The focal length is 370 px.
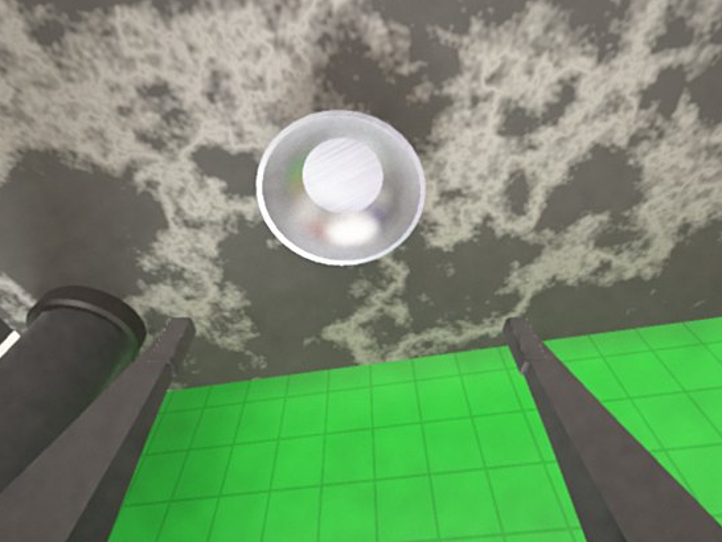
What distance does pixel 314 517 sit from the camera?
1.079 ft

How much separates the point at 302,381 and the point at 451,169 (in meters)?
0.304

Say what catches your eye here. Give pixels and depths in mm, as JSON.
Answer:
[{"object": "bowl", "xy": [340, 187], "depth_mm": 263}]

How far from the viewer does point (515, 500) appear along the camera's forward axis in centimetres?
31.0

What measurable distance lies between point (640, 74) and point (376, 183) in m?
0.173

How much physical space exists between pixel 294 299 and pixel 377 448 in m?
0.169

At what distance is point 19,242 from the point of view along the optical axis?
0.293 m

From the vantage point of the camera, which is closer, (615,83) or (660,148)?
(615,83)

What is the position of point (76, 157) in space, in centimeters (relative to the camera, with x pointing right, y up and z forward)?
(-19.2, 7.6, 25.3)

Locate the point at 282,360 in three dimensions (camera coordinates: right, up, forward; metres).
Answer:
(-0.080, -0.091, 0.383)

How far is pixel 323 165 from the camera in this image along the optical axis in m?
0.254

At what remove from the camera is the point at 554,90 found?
230 mm

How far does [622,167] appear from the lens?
0.856 ft

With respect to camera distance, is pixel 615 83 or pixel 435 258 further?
pixel 435 258

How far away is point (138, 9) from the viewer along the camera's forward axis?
0.666ft

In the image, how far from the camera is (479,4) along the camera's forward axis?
0.666ft

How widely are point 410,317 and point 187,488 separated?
27.6 cm
